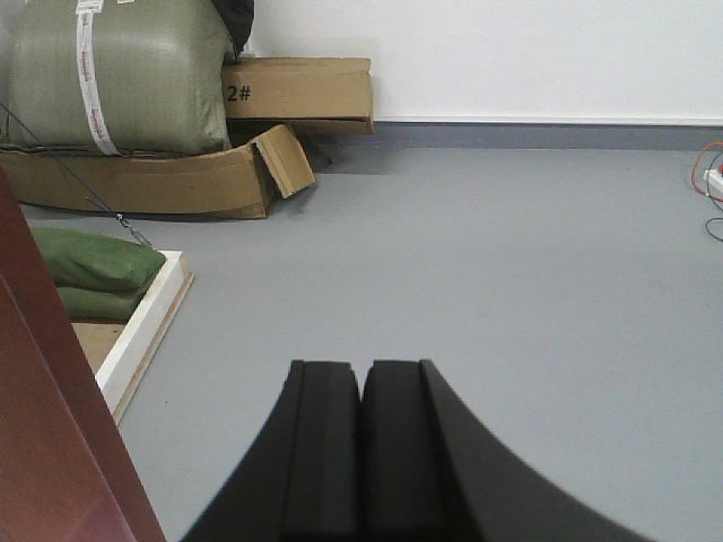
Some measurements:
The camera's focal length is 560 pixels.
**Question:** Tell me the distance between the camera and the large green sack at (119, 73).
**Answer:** 1.61m

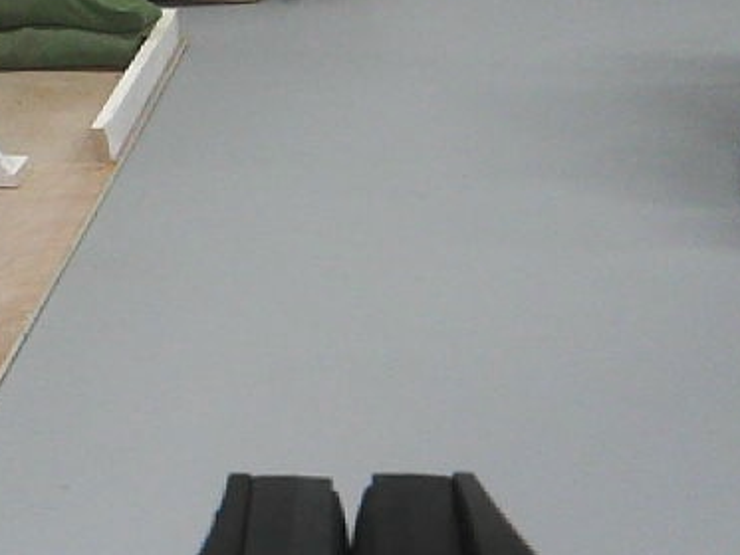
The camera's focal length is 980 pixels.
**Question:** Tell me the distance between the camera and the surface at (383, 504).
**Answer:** 0.13m

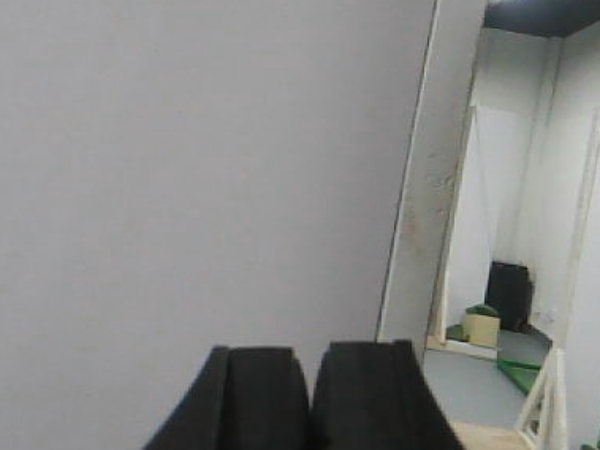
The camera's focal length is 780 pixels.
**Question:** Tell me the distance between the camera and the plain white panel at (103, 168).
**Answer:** 0.48m

